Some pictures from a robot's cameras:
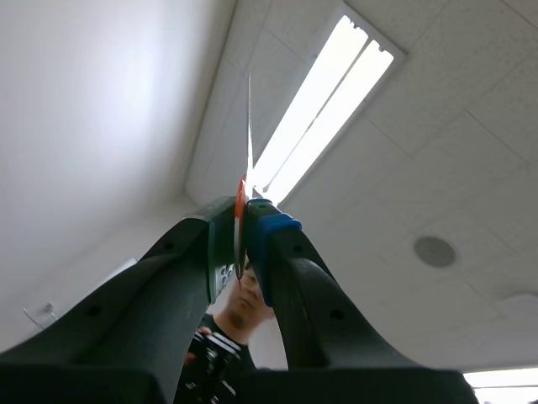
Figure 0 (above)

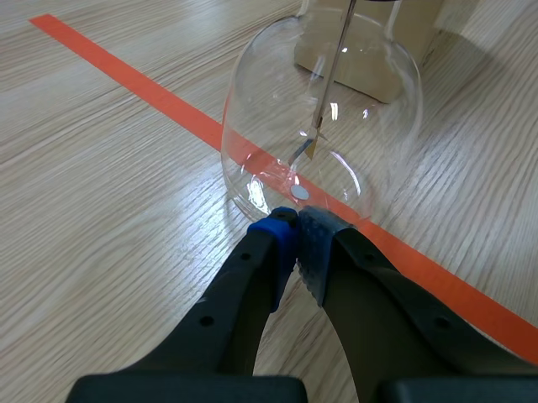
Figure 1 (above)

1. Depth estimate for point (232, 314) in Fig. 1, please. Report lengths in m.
From the look of it, point (232, 314) in Fig. 1 is 0.07 m from the camera.
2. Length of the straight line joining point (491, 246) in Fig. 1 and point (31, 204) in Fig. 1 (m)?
Measured point to point, point (491, 246) in Fig. 1 and point (31, 204) in Fig. 1 are 0.26 m apart.
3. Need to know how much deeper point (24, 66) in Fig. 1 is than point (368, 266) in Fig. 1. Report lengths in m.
The additional distance from the camera to point (24, 66) in Fig. 1, beyond point (368, 266) in Fig. 1, is 0.16 m.
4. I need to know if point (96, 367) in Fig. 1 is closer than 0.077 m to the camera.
no
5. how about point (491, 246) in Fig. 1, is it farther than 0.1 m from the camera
yes
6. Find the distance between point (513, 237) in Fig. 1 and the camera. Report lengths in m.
Along the camera's viewing axis, point (513, 237) in Fig. 1 is 0.20 m out.
